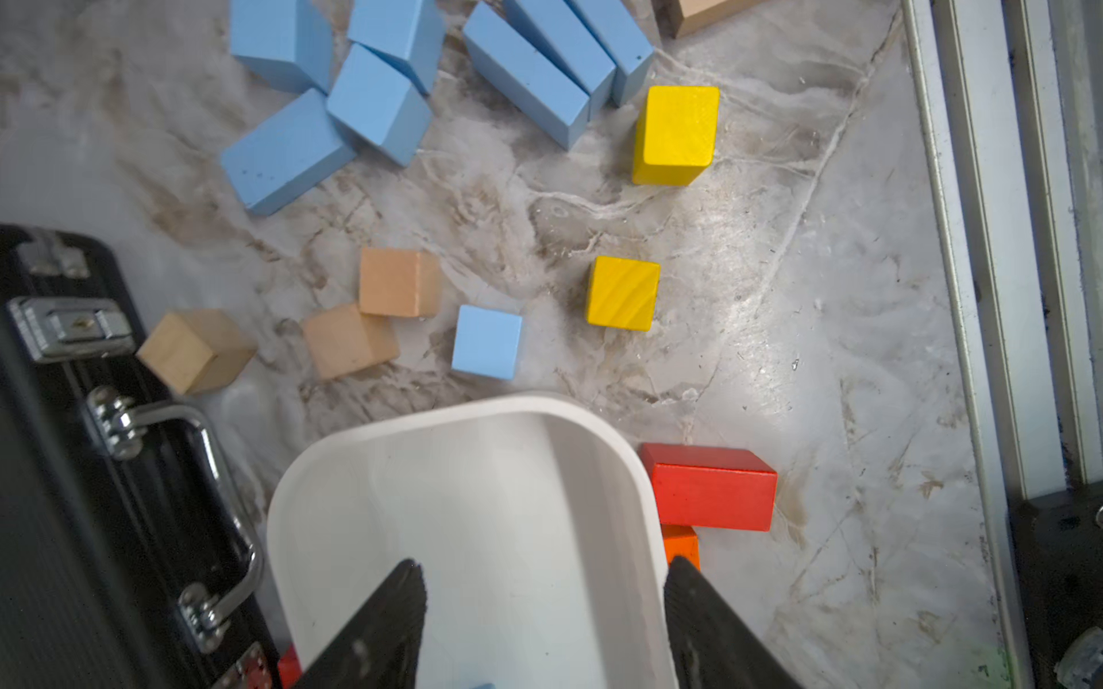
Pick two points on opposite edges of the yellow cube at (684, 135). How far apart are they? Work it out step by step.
Real size ≈ 3.4 cm
Edge pixels: (636, 132), (715, 138)
Apparent size = √((715 - 636)² + (138 - 132)²) = 79 px
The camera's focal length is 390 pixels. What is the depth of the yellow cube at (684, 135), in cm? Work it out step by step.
Depth = focal length × real size / apparent size = 390 × 3.4 / 79 = 16.8 cm
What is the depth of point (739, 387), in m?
0.210
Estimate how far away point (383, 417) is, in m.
0.223
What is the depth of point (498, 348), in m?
0.183
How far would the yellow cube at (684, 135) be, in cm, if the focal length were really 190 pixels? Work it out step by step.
Depth = focal length × real size / apparent size = 190 × 3.4 / 79 = 8.2 cm
